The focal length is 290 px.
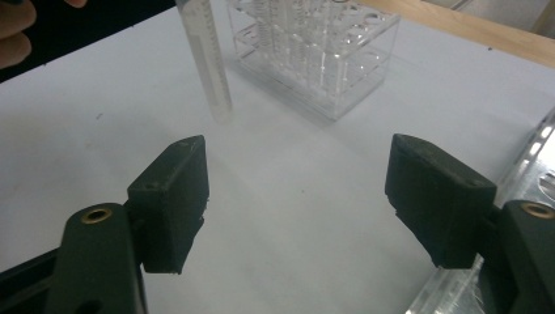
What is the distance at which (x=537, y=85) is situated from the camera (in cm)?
28.3

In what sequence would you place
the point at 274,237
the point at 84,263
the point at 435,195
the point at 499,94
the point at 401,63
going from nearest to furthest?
the point at 84,263
the point at 435,195
the point at 274,237
the point at 499,94
the point at 401,63

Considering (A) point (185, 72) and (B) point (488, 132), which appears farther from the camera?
(A) point (185, 72)

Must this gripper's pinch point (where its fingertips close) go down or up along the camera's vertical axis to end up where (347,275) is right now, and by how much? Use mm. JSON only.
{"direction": "down", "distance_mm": 73}

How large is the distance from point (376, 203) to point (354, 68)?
12.5 cm

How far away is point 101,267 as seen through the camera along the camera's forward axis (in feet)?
0.174

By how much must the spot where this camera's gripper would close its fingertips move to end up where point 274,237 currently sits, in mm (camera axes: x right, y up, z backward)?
(-11, -53, -98)

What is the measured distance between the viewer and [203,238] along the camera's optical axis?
8.37 inches

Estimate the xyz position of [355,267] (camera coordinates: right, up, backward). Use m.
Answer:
(0.053, -0.075, -0.193)

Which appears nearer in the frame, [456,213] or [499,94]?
[456,213]

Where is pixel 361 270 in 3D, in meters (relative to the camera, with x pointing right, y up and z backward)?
(0.057, -0.077, -0.192)

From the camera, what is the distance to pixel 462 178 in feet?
0.235

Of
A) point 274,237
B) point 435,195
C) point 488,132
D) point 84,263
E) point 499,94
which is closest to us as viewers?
point 84,263

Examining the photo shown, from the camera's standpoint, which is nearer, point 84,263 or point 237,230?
point 84,263

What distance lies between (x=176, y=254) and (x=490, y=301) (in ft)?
0.255

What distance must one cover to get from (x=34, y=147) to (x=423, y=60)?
0.421 metres

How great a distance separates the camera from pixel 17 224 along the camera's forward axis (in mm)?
230

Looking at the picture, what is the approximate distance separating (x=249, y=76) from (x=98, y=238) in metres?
0.288

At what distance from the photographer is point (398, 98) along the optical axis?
28.7 cm

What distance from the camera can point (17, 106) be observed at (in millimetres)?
320

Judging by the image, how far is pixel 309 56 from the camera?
0.825 ft

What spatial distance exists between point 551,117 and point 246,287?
0.280 metres

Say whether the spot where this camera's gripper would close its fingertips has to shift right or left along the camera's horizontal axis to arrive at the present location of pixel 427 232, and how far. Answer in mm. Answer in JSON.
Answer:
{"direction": "right", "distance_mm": 35}

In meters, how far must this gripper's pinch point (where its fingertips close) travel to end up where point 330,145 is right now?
0.151

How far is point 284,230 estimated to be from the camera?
212 mm

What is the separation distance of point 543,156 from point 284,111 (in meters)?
0.214

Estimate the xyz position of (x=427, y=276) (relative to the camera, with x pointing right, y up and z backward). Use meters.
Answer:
(0.099, -0.079, -0.186)
